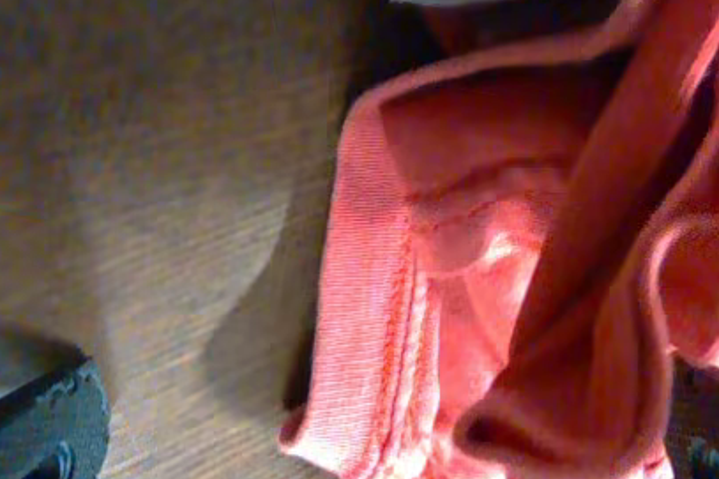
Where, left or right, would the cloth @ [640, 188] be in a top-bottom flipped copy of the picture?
Right

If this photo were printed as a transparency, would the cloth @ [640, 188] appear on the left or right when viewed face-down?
Left

